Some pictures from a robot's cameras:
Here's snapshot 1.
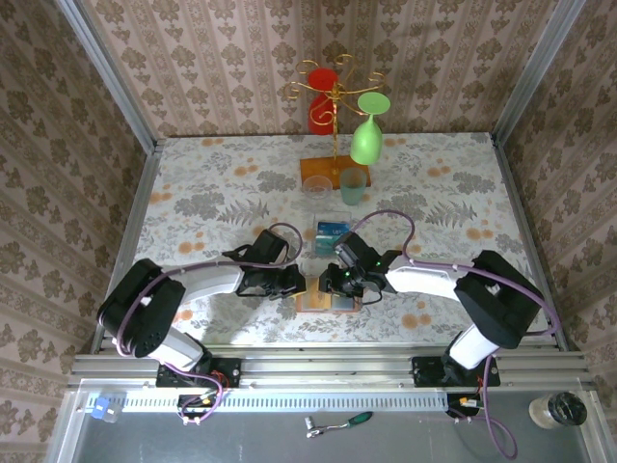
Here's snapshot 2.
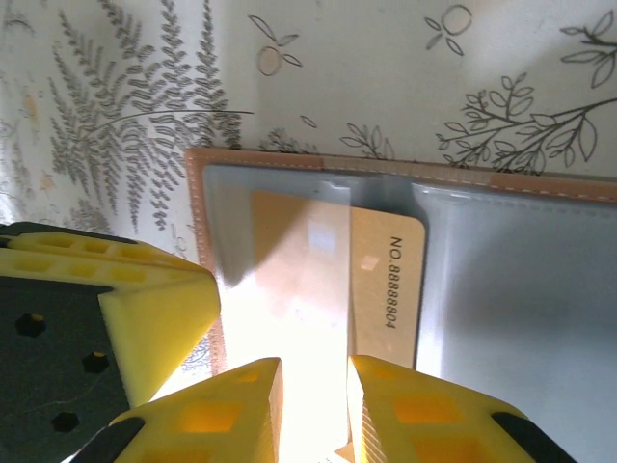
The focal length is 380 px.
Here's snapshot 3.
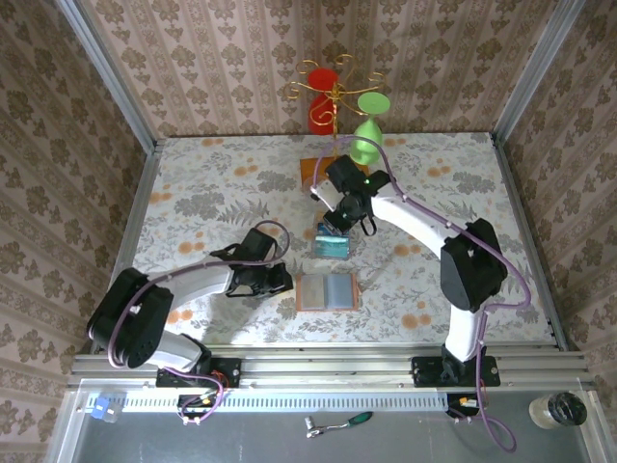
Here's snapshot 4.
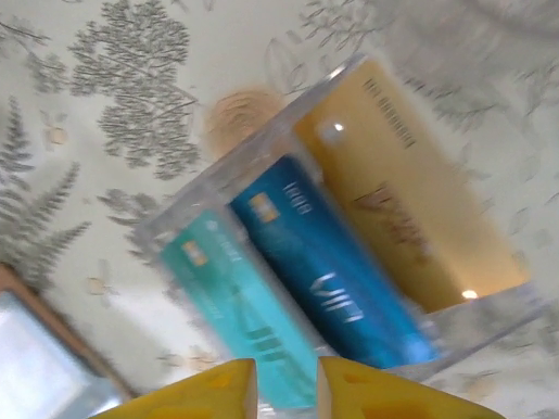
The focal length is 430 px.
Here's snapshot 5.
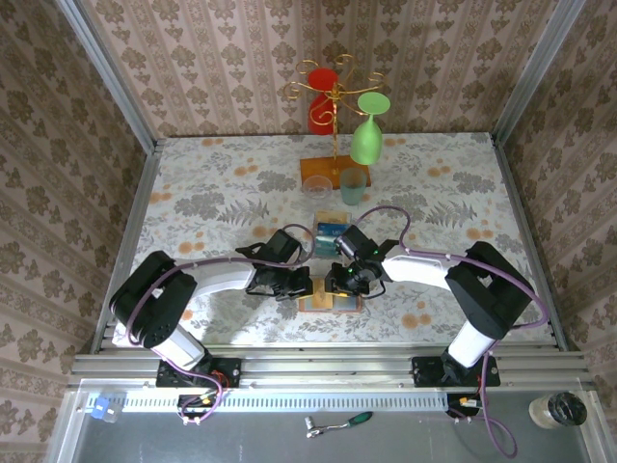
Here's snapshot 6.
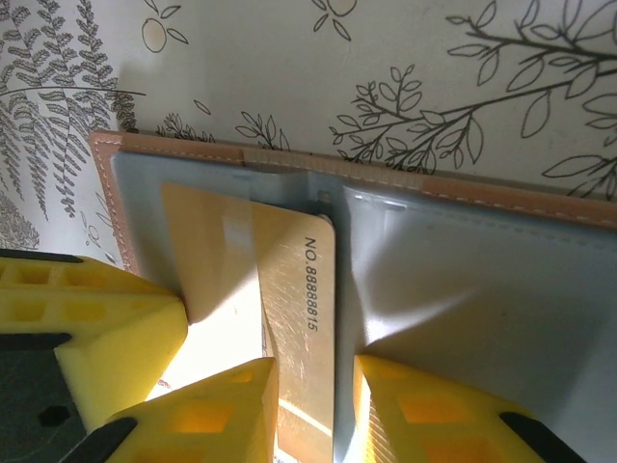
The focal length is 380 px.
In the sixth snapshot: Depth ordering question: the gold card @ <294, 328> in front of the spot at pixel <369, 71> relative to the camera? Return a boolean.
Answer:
false
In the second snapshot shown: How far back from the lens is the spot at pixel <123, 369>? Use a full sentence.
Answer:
The camera sees the spot at pixel <123, 369> at a depth of 9.9 centimeters.
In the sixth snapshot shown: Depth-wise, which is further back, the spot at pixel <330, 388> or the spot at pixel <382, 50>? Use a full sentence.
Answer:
Depth comparison of the spot at pixel <330, 388> and the spot at pixel <382, 50>: the farther is the spot at pixel <330, 388>.
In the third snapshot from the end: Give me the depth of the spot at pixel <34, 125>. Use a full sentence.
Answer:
Measured from the camera, the spot at pixel <34, 125> is 20.1 centimeters away.
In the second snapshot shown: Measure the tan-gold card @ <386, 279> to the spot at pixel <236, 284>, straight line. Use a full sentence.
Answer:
Taking depth into account, the tan-gold card @ <386, 279> and the spot at pixel <236, 284> are 6.3 centimeters apart.
